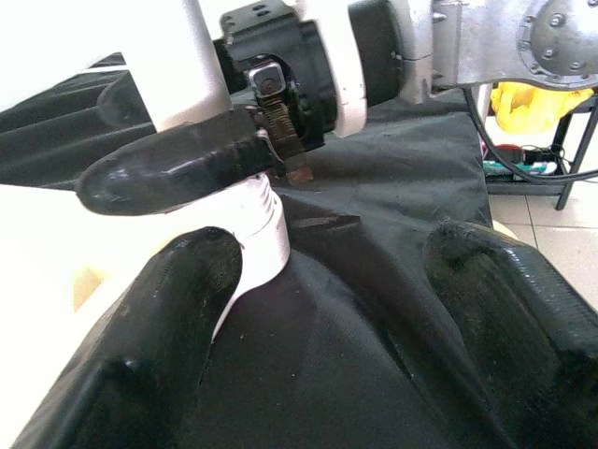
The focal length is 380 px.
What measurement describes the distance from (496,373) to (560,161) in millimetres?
1027

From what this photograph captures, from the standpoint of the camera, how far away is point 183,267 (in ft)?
0.249

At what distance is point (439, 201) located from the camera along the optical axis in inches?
10.75

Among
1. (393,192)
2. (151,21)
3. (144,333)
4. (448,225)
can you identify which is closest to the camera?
(144,333)

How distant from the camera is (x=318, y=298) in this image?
0.799 feet

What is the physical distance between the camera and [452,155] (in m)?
0.301

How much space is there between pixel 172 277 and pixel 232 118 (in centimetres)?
7.4

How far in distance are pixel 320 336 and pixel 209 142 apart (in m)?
0.141

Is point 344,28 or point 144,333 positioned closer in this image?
point 144,333

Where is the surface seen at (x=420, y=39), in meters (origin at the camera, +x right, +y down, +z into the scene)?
(0.043, -0.067, 0.138)

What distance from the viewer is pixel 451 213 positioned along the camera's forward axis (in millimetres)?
262

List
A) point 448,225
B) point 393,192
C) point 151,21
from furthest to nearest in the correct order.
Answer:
point 393,192 > point 151,21 > point 448,225

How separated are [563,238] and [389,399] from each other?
905 millimetres

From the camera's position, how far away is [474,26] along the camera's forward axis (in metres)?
0.139

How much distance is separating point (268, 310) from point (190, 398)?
0.178 meters

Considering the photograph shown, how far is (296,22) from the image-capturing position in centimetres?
13.0

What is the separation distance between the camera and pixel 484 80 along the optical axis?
152 mm

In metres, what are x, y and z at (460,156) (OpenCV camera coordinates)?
(0.124, -0.053, 0.299)

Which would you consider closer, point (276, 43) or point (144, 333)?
point (144, 333)

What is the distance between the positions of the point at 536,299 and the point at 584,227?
1039 millimetres

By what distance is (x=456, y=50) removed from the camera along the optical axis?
0.146 meters

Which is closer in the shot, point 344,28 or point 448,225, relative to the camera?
point 448,225

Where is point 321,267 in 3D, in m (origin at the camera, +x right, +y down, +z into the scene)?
(0.013, 0.030, 0.261)
